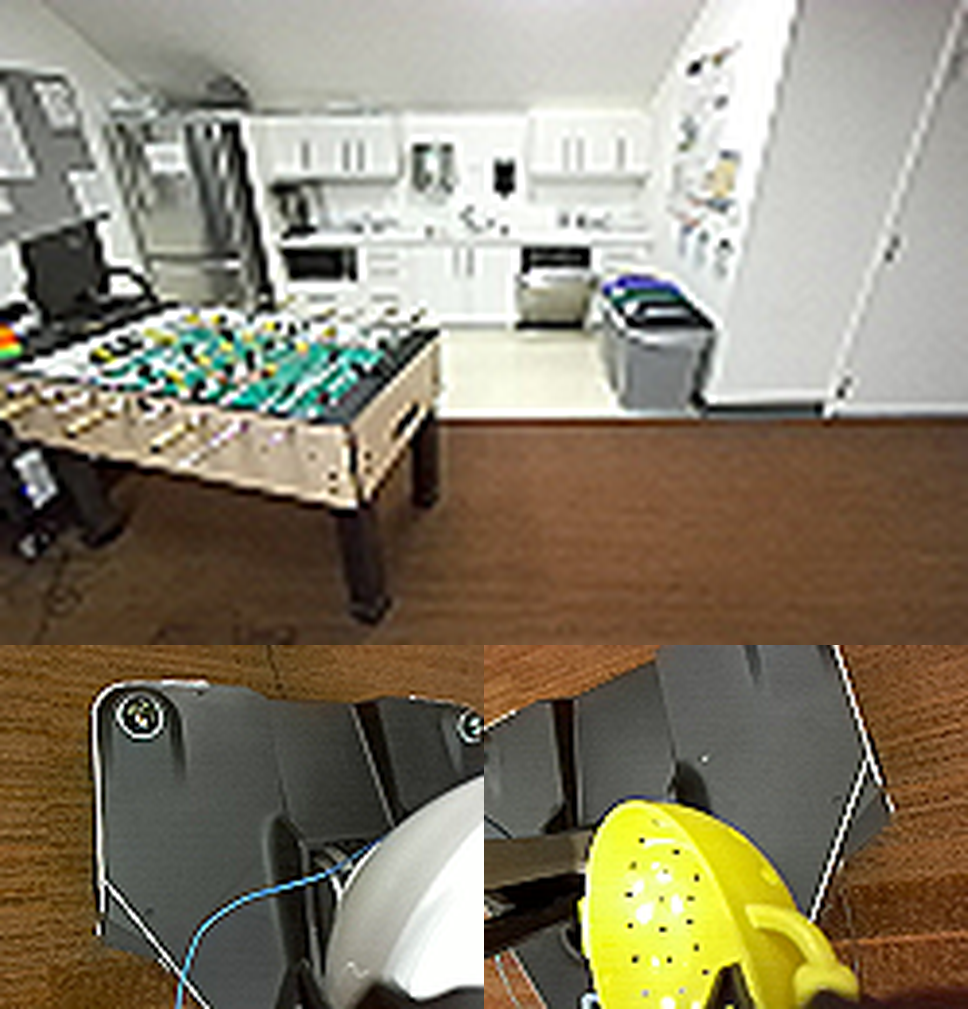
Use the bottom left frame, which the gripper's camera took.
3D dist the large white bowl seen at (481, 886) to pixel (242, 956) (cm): 32.6
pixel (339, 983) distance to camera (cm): 15.2
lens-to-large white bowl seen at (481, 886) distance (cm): 11.1
